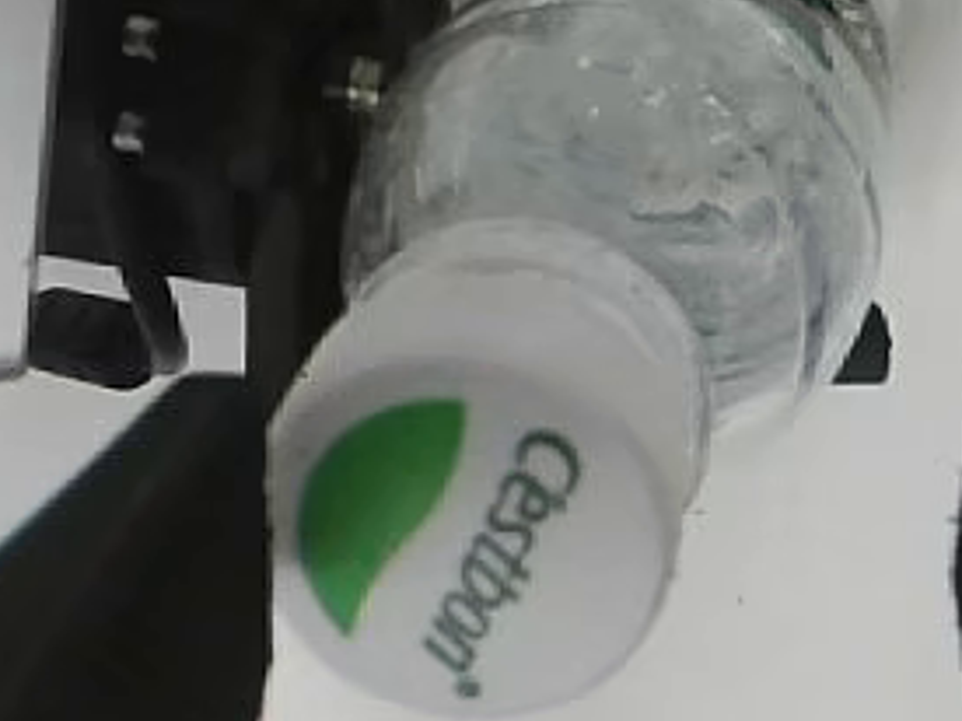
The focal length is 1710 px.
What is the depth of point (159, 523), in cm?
9.5
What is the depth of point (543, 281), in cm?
11.9
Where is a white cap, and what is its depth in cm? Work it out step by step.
Position in the image: (491, 439)
Edge pixels: (414, 703), (548, 228)
Apparent span = √((548 − 414)² + (703 − 228)²) = 494 px
True span ≈ 3.4 cm
Distance = focal length × true span ÷ apparent span = 1710 × 3.4 ÷ 494 = 11.8 cm
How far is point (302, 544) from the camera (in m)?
0.12
